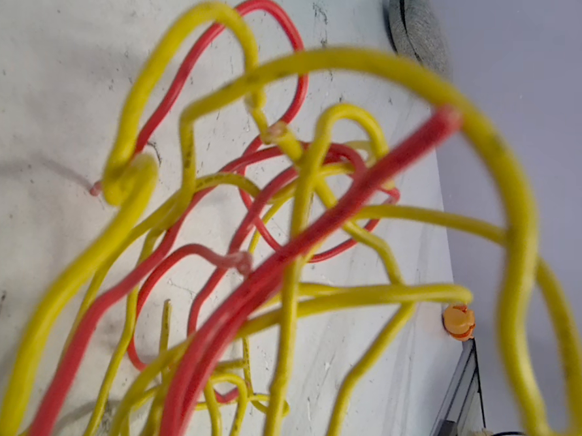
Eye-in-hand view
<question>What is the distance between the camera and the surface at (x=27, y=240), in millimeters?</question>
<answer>I'd say 106 mm.</answer>
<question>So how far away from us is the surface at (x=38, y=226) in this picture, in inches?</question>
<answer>About 4.3 in from the camera.</answer>
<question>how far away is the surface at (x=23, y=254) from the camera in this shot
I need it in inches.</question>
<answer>About 4.1 in.</answer>
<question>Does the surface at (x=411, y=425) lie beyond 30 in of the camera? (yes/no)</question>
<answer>no</answer>
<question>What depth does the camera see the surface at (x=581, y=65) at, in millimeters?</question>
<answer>Estimated at 656 mm.</answer>
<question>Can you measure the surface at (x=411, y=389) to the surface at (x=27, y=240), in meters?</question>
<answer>The distance is about 0.395 m.</answer>
